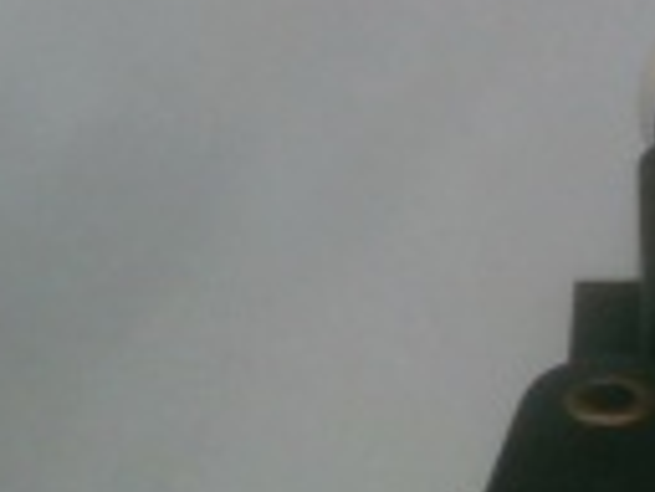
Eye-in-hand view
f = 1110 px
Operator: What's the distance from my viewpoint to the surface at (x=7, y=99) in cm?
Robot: 23.0 cm
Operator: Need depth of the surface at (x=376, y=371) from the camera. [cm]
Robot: 22.0 cm
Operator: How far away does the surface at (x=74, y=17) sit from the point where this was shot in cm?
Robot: 23.8 cm
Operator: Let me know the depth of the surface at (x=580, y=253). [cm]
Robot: 23.6 cm
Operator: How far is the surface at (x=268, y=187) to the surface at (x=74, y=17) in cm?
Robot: 5.1 cm
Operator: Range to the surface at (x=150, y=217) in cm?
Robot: 22.5 cm
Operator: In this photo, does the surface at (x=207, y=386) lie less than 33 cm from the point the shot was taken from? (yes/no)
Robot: yes
